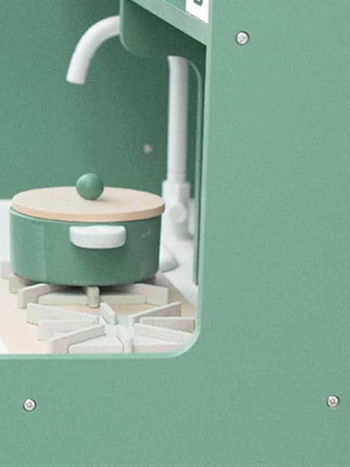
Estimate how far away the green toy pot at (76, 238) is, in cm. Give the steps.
Opposite edges: (9, 232), (160, 232)
Real size ≈ 10.5 cm
Size in pixels = 160 − 9 = 151 px
Focal length ≈ 3400 px
Distance from the camera = focal length × real size / size in pixels = 3400 × 10.5 / 151 = 236.4 cm
